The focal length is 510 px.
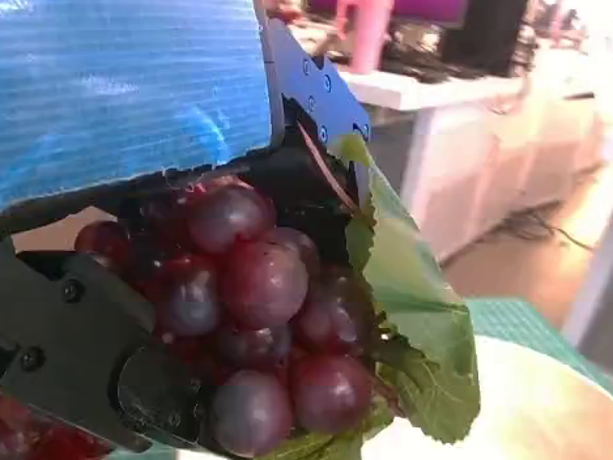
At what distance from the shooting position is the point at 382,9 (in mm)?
1857

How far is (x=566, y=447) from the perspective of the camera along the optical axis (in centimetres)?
29.7

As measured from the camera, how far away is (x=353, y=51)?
1920 mm

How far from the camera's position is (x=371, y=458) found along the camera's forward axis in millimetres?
289

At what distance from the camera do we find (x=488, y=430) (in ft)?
1.03

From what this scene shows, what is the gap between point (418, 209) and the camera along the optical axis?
213.8 centimetres

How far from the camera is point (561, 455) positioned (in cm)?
29.6

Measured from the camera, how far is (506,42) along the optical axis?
7.250 feet
